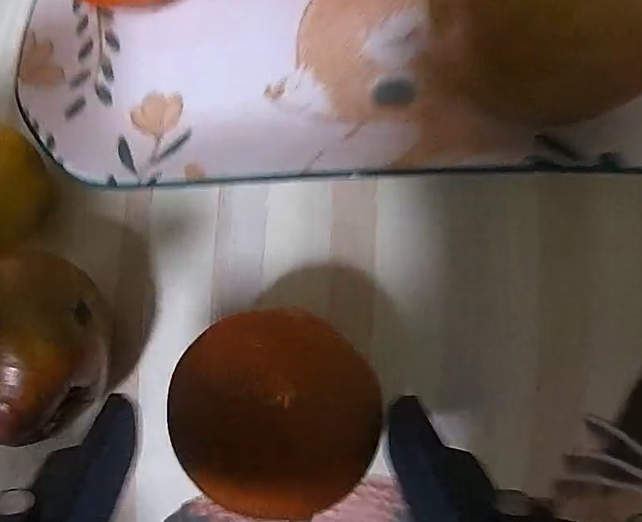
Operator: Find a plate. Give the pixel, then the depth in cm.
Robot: (199, 107), 16.0 cm
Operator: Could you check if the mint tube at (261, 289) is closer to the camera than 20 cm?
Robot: I don't see the mint tube anywhere in the frame.
